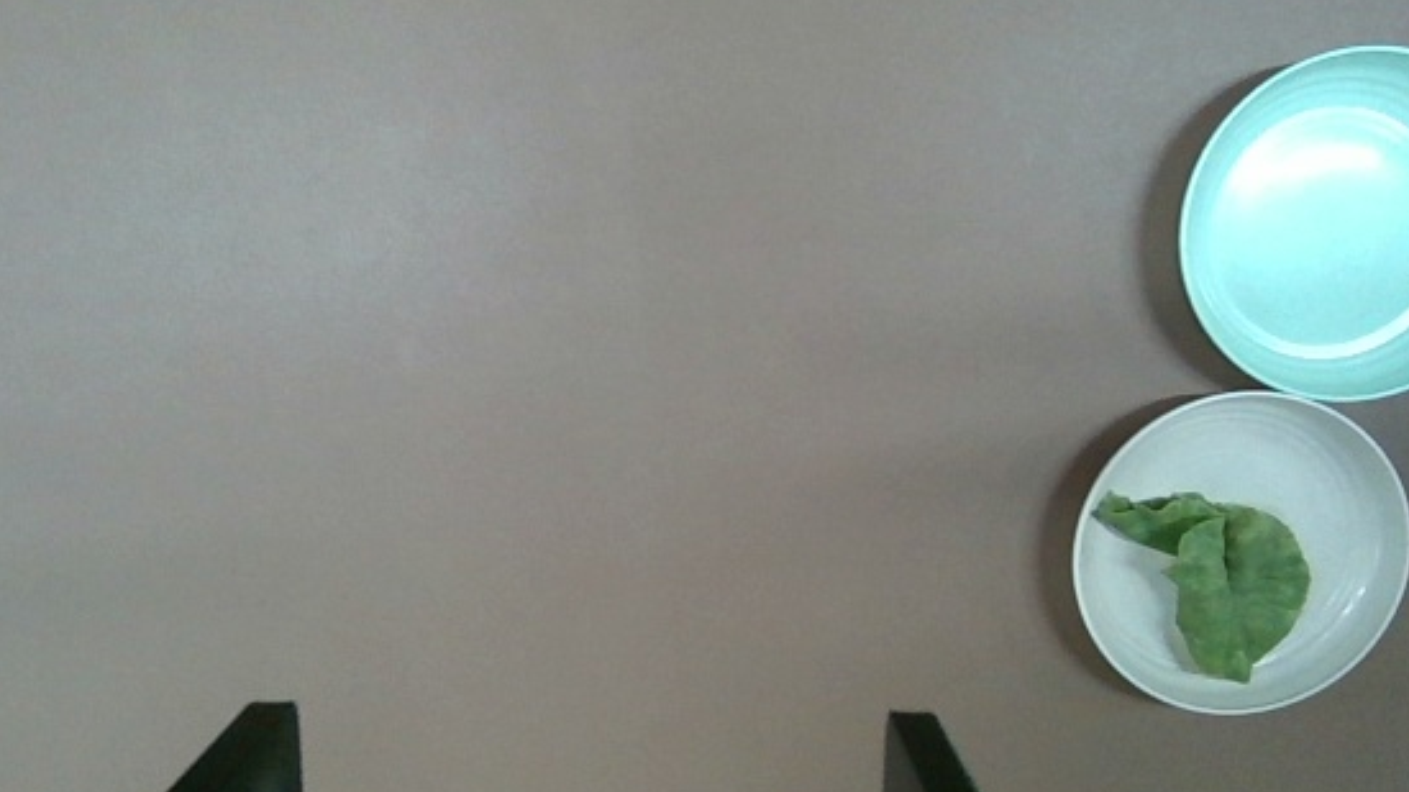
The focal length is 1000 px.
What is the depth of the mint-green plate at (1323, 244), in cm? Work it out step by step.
Physical span ≈ 19.4 cm
Opposite edges: (1324, 55), (1324, 398)
Apparent span = 398 − 55 = 343 px
Distance from the camera = focal length × physical span ÷ apparent span = 1000 × 19.4 ÷ 343 = 56.6 cm
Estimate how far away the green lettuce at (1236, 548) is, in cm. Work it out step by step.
Physical span ≈ 7.3 cm
Opposite edges: (1178, 588), (1277, 520)
Apparent span = √((1277 − 1178)² + (588 − 520)²) = 120 px
Distance from the camera = focal length × physical span ÷ apparent span = 1000 × 7.3 ÷ 120 = 60.8 cm
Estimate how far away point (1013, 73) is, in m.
0.572
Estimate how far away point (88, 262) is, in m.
0.599
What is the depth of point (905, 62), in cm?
57.3
